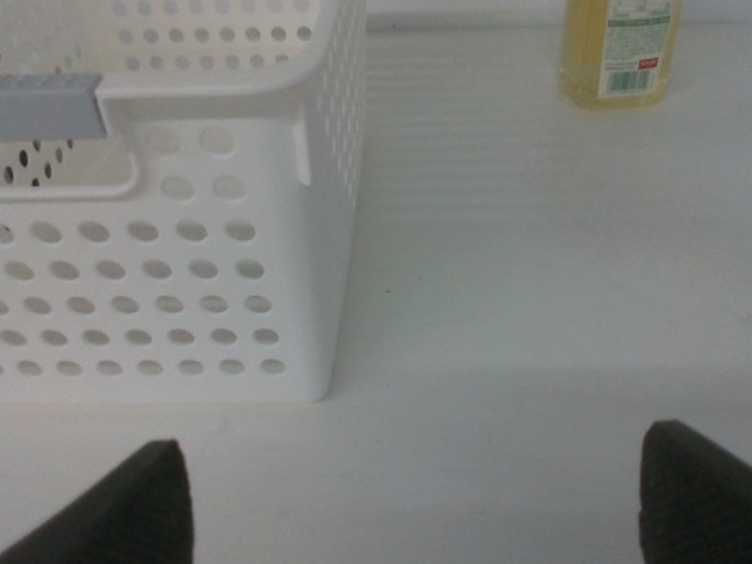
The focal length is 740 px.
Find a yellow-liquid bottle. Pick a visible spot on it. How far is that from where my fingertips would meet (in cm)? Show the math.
Where the fingertips would meet: pixel (423, 486), depth: about 11.9 cm
Yellow-liquid bottle: pixel (618, 43), depth: about 44.5 cm
Forward = object depth - fingertip depth = 44.5 - 11.9 = 32.6 cm
Right of the fingertips: about 12.8 cm
Down from the fingertips: about -18.1 cm
Straight-line distance = sqrt(forward^2 + right^2 + down^2) = sqrt(32.6^2 + 12.8^2 + (-18.1)^2) = 39.4 cm
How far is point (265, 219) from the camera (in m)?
0.228
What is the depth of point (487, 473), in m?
0.263
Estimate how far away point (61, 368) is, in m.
0.284
